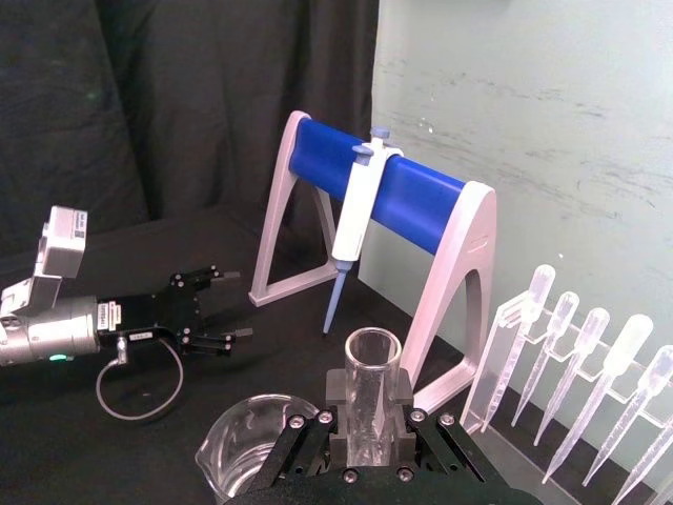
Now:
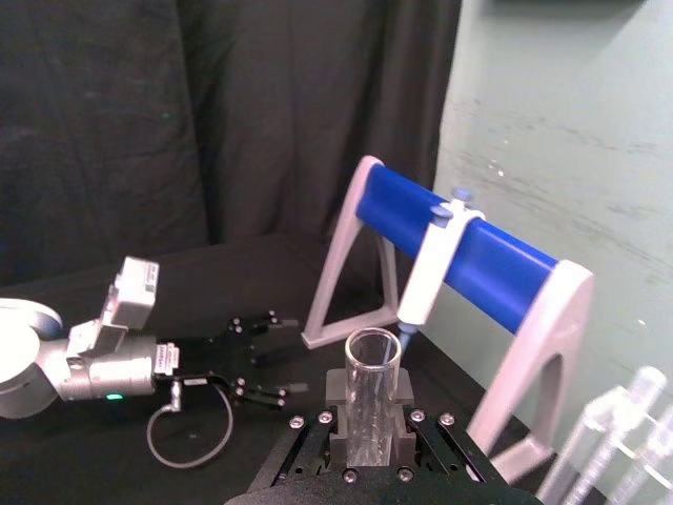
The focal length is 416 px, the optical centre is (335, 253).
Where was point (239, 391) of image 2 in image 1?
[185, 340]
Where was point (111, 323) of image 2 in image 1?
[43, 273]
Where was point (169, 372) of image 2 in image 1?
[113, 328]
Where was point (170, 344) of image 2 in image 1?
[112, 302]
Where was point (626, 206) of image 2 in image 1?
[540, 150]
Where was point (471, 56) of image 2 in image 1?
[394, 17]
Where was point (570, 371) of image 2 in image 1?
[487, 288]
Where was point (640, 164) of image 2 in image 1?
[549, 110]
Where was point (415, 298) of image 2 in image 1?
[347, 235]
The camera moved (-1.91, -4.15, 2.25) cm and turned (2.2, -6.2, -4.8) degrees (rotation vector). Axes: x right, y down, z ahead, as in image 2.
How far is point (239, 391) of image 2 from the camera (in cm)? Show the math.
Match in image 1: (185, 340)
Lens distortion: small
With the camera's turn undone = (185, 340) rotated by (-2.2, 6.2, 4.8) degrees = (226, 343)
Disparity in y = 343 − 391 = -48 px
Pixels from centre = 343 − 253 = 90 px
Depth = (focal length × move down − pixels from centre × move ahead) ÷ disparity = (416 × (-4.15) − 90 × 2.25) ÷ (-48) = (-1726.4 − 202.5) ÷ (-48) = -1928.9 ÷ (-48) = 40.2 cm
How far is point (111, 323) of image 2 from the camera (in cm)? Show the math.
Match in image 1: (43, 273)
Lens distortion: small
With the camera's turn undone = (43, 273) rotated by (-2.2, 6.2, 4.8) degrees = (104, 266)
Disparity in y = 266 − 323 = -57 px
Pixels from centre = 266 − 253 = 13 px
Depth = (focal length × move down − pixels from centre × move ahead) ÷ disparity = (416 × (-4.15) − 13 × 2.25) ÷ (-57) = (-1726.4 − 29.25) ÷ (-57) = -1755.65 ÷ (-57) = 30.8 cm
